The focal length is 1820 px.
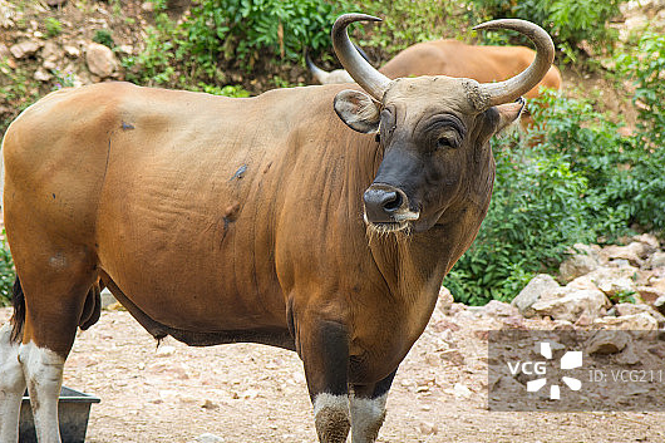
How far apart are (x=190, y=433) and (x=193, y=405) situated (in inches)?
53.2

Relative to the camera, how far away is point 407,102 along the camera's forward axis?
711 centimetres

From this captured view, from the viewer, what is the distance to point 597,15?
26.3 meters

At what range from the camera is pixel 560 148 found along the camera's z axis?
21.4 meters

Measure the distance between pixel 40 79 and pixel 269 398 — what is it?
1303cm

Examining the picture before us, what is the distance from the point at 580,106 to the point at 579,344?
7440 millimetres

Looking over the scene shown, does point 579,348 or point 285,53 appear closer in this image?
point 579,348

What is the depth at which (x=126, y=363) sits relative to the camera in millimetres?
14461

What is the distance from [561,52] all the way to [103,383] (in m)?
15.1

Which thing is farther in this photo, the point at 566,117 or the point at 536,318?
the point at 566,117

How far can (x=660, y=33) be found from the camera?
2835cm

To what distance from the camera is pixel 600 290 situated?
15910 mm

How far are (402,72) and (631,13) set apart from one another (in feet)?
31.5

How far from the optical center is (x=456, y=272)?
703 inches

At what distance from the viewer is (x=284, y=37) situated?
82.8ft

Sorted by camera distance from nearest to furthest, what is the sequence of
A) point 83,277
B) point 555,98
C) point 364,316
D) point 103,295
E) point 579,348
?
point 364,316
point 83,277
point 579,348
point 103,295
point 555,98

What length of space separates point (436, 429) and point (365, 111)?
4.72 m

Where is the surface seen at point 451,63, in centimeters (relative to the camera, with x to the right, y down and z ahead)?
(138, -184, 2117)

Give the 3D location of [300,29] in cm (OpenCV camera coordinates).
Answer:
(-43, -261, 2468)

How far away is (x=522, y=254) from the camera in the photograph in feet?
58.6

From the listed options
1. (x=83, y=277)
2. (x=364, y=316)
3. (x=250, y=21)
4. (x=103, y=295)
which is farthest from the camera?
(x=250, y=21)

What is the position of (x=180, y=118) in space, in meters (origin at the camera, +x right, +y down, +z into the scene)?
(-0.74, -0.50, 8.80)
